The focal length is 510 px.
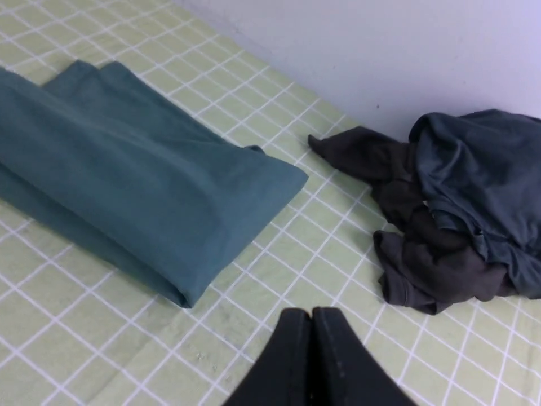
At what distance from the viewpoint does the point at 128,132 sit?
59.2 centimetres

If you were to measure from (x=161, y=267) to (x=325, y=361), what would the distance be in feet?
1.281

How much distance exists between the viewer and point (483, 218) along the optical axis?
0.573 meters

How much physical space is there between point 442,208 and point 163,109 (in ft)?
1.193

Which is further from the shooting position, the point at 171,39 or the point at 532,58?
the point at 171,39

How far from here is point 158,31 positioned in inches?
30.79

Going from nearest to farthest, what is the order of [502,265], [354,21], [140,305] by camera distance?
[140,305] < [502,265] < [354,21]

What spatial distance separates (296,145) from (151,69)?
0.744 ft

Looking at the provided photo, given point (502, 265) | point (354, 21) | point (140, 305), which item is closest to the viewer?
point (140, 305)

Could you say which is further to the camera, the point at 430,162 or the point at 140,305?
the point at 430,162

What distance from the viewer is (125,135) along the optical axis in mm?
569

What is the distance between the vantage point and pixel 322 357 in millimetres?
91

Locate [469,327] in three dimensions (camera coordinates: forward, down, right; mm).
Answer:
(569, 142, 225)

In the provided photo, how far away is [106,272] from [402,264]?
31.8cm

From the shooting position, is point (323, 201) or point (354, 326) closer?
point (354, 326)

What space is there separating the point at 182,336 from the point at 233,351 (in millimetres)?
49

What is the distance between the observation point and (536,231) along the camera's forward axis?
57.1cm

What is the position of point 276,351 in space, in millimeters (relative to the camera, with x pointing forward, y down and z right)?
(92, 27, 1)

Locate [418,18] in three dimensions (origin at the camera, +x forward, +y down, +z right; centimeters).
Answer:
(64.6, -23.4, 18.8)

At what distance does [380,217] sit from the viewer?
64.9cm

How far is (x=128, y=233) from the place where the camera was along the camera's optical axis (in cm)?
47.3

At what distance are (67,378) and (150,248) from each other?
0.123m

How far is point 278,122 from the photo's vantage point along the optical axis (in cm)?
71.8
